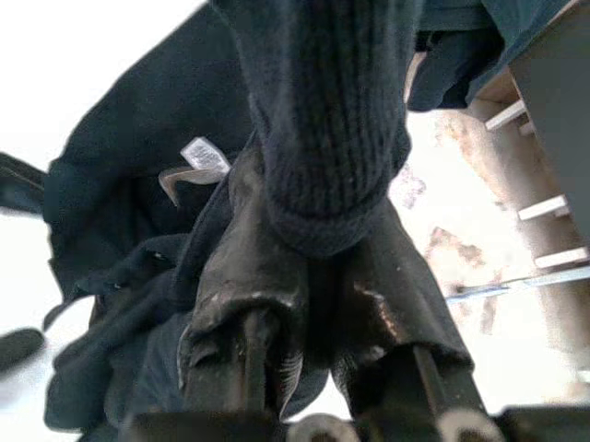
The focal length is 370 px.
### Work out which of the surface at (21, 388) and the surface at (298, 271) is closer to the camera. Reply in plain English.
Going with the surface at (298, 271).

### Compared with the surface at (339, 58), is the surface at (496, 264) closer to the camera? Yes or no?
no

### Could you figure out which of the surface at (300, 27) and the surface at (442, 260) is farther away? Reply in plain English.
The more distant is the surface at (442, 260).

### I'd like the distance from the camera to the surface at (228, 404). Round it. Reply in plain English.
6 cm or so.

